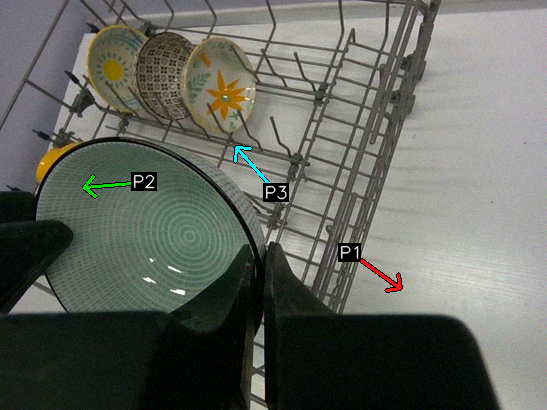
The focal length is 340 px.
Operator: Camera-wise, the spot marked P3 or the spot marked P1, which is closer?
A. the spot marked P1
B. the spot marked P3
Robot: A.
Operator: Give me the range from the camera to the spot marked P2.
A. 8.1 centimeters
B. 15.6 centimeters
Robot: B.
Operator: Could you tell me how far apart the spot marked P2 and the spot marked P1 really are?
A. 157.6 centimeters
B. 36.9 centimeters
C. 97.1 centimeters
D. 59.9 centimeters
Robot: B.
